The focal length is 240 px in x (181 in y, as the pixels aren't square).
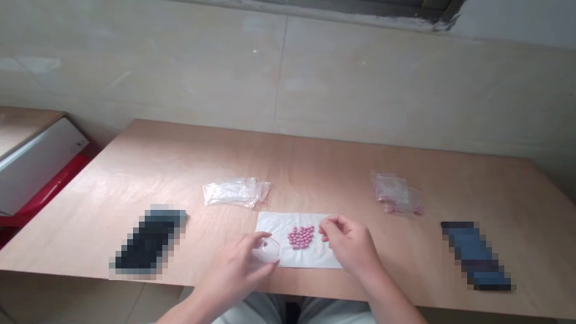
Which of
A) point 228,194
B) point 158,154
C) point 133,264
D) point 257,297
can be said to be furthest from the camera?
point 158,154

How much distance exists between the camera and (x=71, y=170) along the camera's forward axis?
2.322 feet

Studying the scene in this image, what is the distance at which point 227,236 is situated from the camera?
0.450 m

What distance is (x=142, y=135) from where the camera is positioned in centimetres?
65.5

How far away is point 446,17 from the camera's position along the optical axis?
44.7 cm

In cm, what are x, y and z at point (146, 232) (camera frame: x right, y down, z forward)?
(-25.3, 16.8, 41.8)

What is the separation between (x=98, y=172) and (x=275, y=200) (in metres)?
0.407

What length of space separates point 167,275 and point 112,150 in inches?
16.96

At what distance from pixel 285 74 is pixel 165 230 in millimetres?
499

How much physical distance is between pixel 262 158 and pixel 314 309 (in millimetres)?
443

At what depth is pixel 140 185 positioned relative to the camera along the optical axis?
1.706 feet

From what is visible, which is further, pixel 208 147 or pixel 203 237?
pixel 208 147

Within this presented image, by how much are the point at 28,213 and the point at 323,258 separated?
29.33 inches

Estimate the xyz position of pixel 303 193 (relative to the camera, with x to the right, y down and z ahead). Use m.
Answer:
(0.036, 0.098, 0.546)

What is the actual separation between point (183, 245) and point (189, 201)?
120 millimetres

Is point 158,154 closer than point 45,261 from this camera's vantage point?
No

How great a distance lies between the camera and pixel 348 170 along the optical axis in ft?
2.045

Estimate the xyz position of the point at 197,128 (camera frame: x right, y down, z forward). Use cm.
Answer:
(-26.4, -12.8, 70.1)

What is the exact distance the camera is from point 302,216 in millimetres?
500

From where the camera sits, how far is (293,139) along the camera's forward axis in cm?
71.0

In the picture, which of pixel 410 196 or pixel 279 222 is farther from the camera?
pixel 410 196

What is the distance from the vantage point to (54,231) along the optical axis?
0.424 metres

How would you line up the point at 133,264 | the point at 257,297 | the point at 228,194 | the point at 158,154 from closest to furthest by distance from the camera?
1. the point at 133,264
2. the point at 257,297
3. the point at 228,194
4. the point at 158,154
